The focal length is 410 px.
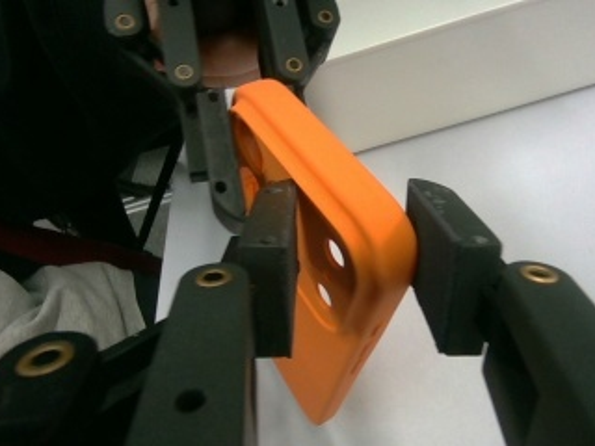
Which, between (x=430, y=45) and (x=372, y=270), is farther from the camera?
(x=430, y=45)

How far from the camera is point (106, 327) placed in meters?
0.345

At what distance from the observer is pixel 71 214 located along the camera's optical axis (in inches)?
18.37

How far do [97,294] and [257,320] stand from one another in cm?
33.7

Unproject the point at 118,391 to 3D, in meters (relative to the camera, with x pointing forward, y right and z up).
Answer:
(0.068, -0.029, -0.028)

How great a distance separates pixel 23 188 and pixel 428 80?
12.78 inches

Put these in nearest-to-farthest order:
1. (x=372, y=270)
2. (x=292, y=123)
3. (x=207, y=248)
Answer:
(x=372, y=270), (x=292, y=123), (x=207, y=248)

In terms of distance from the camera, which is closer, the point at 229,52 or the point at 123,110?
the point at 229,52

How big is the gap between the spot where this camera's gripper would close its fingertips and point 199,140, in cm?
5.6

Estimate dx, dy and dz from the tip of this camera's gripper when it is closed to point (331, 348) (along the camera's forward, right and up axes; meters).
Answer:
(0.016, -0.005, -0.033)

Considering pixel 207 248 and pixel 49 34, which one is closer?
pixel 49 34

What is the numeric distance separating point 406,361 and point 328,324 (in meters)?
0.124

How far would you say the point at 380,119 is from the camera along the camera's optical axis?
312mm

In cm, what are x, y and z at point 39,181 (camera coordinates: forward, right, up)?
(32.2, -19.8, 3.2)

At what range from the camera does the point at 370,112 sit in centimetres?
30.5

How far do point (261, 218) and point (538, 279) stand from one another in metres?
0.054

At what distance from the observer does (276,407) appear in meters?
0.227

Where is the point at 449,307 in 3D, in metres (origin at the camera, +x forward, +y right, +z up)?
(0.079, 0.030, -0.017)

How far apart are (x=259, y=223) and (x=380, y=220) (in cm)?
2.7

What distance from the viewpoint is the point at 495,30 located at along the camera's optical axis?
268 mm

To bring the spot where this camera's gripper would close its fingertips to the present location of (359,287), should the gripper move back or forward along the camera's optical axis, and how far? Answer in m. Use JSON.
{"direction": "back", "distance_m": 0.018}

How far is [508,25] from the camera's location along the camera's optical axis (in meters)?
0.266

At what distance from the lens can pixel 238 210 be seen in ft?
0.370

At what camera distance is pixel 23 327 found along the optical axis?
0.959 feet

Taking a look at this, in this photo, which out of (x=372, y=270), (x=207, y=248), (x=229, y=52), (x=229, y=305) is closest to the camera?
(x=229, y=305)

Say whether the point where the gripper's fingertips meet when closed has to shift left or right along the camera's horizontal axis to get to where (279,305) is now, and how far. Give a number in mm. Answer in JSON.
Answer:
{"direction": "left", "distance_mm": 19}

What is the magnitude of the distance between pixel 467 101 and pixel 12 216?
0.385 meters
